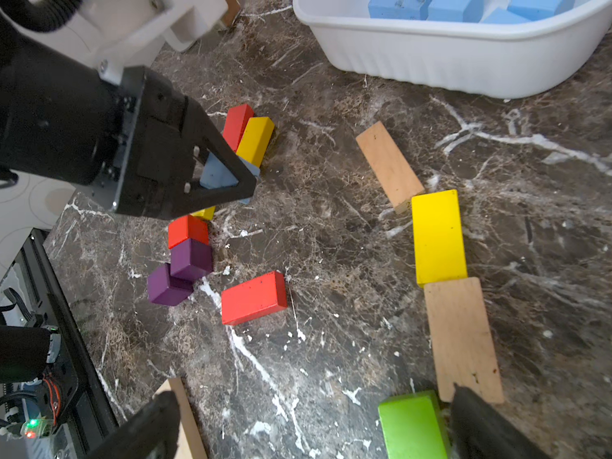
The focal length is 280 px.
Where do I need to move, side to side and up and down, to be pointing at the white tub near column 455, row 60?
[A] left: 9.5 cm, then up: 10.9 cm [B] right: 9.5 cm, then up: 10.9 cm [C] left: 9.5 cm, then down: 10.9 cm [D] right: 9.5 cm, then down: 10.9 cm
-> [B] right: 9.5 cm, then up: 10.9 cm
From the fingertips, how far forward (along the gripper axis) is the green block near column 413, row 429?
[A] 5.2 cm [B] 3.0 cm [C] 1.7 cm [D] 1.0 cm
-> [B] 3.0 cm
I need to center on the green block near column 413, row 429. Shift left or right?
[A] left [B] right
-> [B] right
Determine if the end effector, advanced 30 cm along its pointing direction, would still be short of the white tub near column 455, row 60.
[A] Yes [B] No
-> [B] No
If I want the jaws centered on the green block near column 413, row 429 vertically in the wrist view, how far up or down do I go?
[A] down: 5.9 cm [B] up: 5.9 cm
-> [A] down: 5.9 cm
